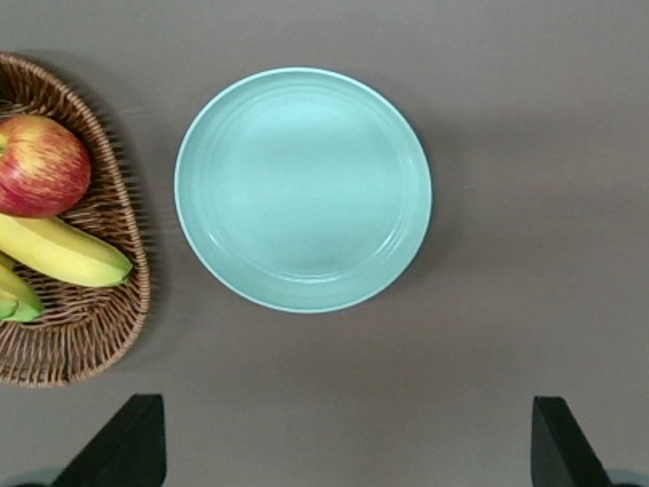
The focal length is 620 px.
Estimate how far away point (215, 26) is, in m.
0.470
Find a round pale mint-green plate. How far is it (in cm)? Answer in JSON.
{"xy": [305, 175], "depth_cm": 49.6}
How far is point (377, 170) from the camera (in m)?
0.494
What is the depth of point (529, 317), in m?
0.532
